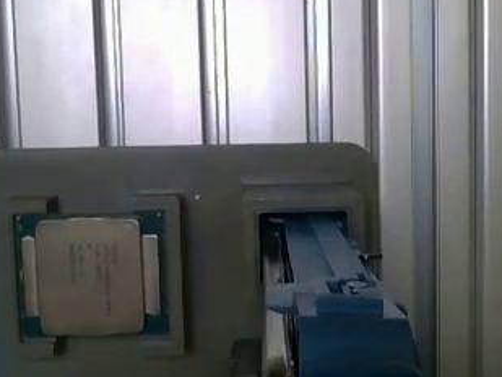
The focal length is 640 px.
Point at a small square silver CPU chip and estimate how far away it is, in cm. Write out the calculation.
Position in the image: (88, 255)
Edge pixels: (86, 219), (92, 336)
Size in pixels = sqrt((92 - 86)^2 + (336 - 219)^2) = 117 px
Actual size: about 4.2 cm
Depth = focal length * actual size / size in pixels = 640 * 4.2 / 117 = 23.0 cm
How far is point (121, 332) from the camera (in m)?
0.228
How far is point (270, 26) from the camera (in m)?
0.239
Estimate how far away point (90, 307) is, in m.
0.226
